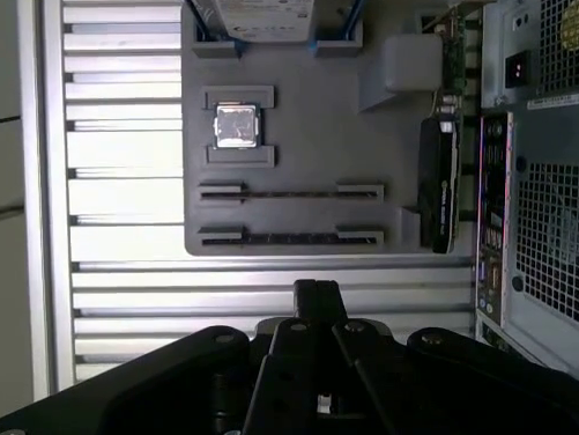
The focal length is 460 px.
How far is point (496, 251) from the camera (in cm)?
33.9
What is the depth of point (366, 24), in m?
0.36
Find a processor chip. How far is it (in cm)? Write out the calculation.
Pixel: (238, 119)
Edges: (214, 126), (259, 126)
Size in pixels = 259 - 214 = 45 px
Actual size ~ 3.5 cm
Distance from the camera = focal length * actual size / size in pixels = 460 * 3.5 / 45 = 35.8 cm
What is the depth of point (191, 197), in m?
0.37
